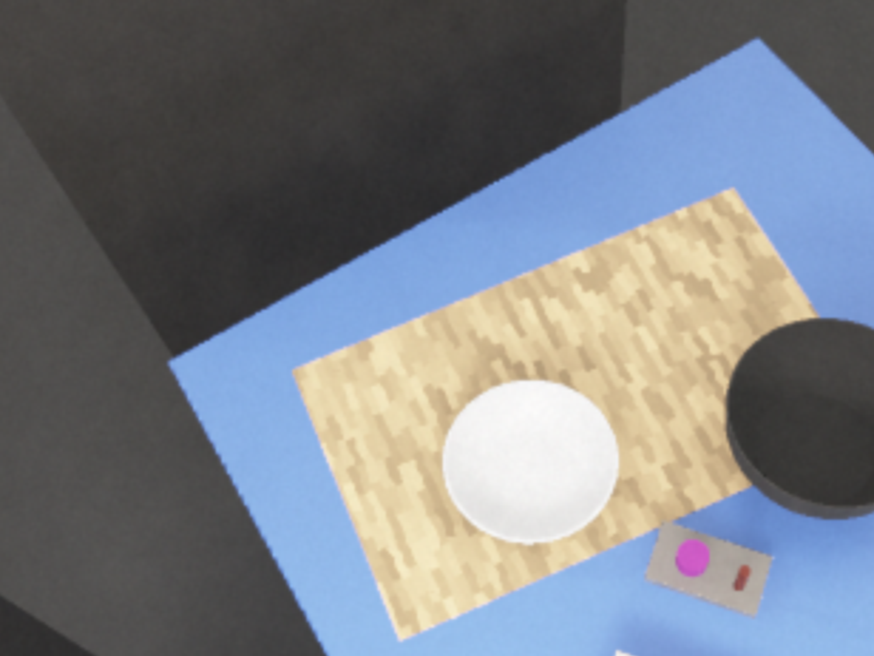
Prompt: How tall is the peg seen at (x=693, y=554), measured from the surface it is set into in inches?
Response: Approximately 0.7 inches.

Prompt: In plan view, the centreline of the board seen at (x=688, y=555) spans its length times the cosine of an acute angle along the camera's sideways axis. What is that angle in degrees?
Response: Approximately 22°.

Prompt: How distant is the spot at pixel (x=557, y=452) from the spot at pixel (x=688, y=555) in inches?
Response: Approximately 5.6 inches.

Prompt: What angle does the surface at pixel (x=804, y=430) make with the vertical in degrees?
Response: Approximately 90°.

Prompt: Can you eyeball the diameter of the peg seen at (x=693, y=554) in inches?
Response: Approximately 1.0 inches.

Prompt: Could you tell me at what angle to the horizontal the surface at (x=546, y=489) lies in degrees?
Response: Approximately 0°.

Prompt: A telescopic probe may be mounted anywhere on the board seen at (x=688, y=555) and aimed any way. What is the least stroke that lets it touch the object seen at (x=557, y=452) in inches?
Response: Approximately 2.0 inches.

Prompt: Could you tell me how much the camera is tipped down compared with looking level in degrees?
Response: Approximately 61°.

